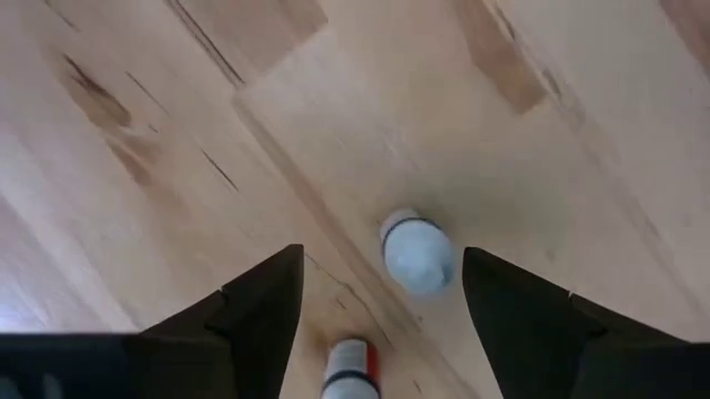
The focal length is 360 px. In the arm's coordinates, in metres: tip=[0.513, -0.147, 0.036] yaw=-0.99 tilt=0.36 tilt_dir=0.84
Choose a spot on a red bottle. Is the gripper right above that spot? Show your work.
Red bottle: at (346, 369)
Spot straight below the gripper: (390, 265)
Offset right in the image ≈ -0.013 m
Offset up in the image ≈ -0.033 m
Image right, in the arm's axes = (cos(yaw), sin(yaw)) = (cos(-0.99), sin(-0.99)) = (0.549, -0.836)
Image up, in the arm's axes = (-sin(yaw), cos(yaw)) = (0.836, 0.549)
Move = offset right * image right + offset up * image up = -0.013 * (0.549, -0.836) + (-0.033) * (0.836, 0.549) = (-0.035, -0.007) m
Target = tip + move = (0.513, -0.147) + (-0.035, -0.007) = (0.478, -0.154) m
Distance to move = sqrt((-0.035)^2 + (-0.007)^2) = 0.036 m
Lined up (within 0.02 m)? 0.036 >= 0.02, so no
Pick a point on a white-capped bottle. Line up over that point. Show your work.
White-capped bottle: at (418, 252)
Spot straight below the gripper: (390, 265)
Offset right in the image ≈ 0.007 m
Offset up in the image ≈ 0.007 m
Image right, in the arm's axes = (cos(yaw), sin(yaw)) = (cos(-0.99), sin(-0.99)) = (0.549, -0.836)
Image up, in the arm's axes = (-sin(yaw), cos(yaw)) = (0.836, 0.549)
Move = offset right * image right + offset up * image up = 0.007 * (0.549, -0.836) + 0.007 * (0.836, 0.549) = (0.010, -0.002) m
Target = tip + move = (0.513, -0.147) + (0.010, -0.002) = (0.523, -0.149) m
Distance to move = sqrt(0.010^2 + (-0.002)^2) = 0.010 m
Lined up already (within 0.02 m)? 0.010 < 0.02, so yes
